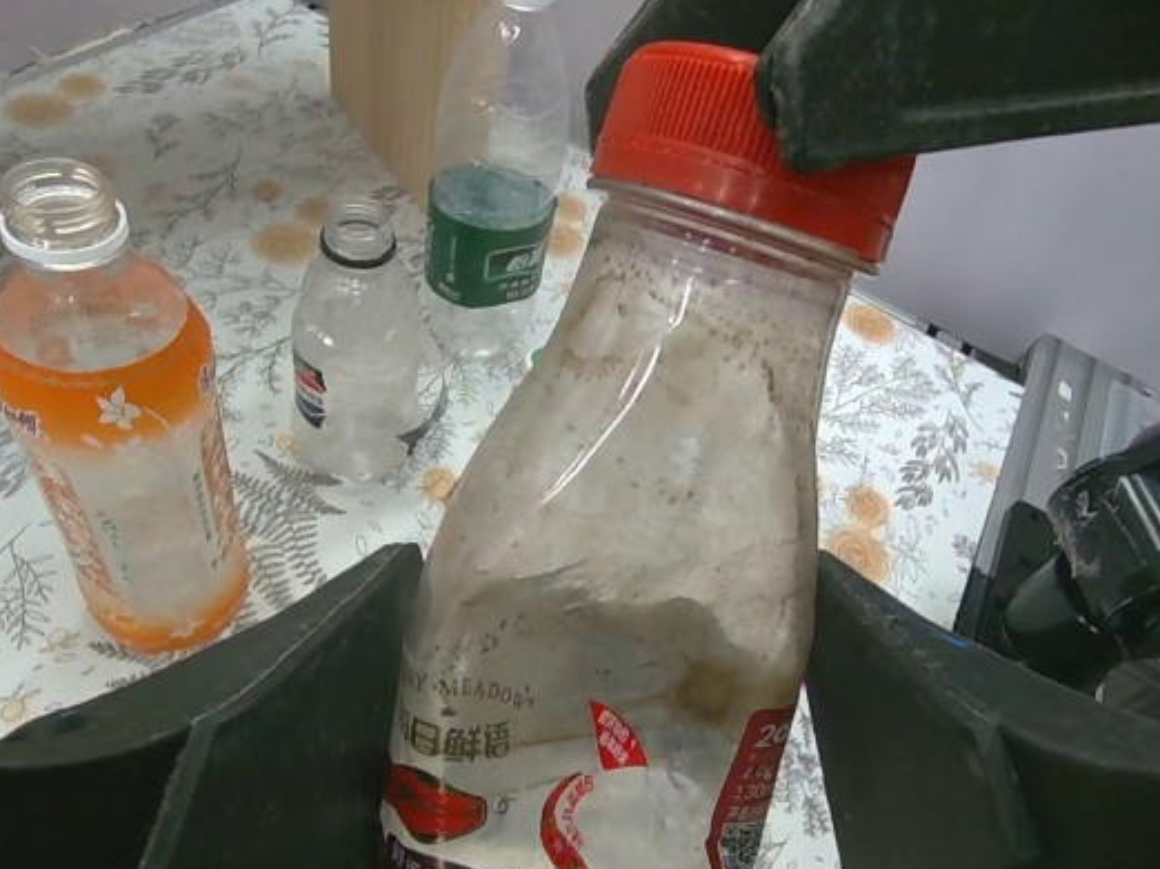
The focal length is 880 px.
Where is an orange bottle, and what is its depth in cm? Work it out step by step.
Pixel: (94, 345)
Edges: (21, 444), (213, 358)
Apparent span = √((213 − 21)² + (444 − 358)²) = 210 px
True span ≈ 6.2 cm
Depth = focal length × true span ÷ apparent span = 880 × 6.2 ÷ 210 = 26.0 cm
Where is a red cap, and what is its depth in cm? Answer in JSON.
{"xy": [683, 132], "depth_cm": 9.5}
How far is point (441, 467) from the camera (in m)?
0.474
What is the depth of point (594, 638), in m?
0.106
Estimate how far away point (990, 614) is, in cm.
49.0
